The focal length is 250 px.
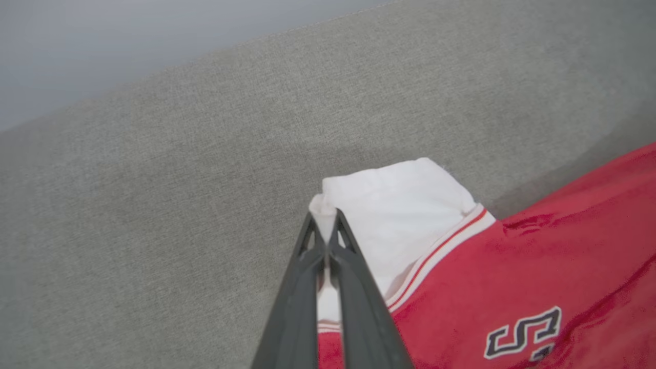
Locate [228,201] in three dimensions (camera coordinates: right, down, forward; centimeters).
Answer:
(-8.0, 2.2, 20.6)

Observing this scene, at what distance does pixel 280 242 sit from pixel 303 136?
3.59 inches

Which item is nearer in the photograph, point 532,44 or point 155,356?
point 155,356

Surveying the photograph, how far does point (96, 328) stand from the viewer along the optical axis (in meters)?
0.189

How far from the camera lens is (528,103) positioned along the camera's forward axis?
9.27 inches

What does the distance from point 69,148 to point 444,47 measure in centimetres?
36.1

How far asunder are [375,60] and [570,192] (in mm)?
210

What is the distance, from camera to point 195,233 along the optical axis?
7.91 inches

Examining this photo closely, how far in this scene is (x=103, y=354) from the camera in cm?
18.6

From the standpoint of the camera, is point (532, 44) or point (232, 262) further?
point (532, 44)

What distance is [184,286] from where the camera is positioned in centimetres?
19.4

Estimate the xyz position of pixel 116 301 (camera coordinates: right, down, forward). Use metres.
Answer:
(-0.166, 0.100, 0.192)

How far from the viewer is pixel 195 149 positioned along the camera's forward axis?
21.5 centimetres

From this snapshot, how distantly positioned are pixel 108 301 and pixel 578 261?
0.384 meters

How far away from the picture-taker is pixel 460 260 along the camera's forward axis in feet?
0.642

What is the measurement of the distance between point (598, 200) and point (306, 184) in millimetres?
255

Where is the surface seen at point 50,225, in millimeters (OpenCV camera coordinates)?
(-236, 43, 204)

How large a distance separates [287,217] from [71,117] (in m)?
0.223

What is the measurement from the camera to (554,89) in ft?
0.792

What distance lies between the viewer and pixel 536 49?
0.252 metres
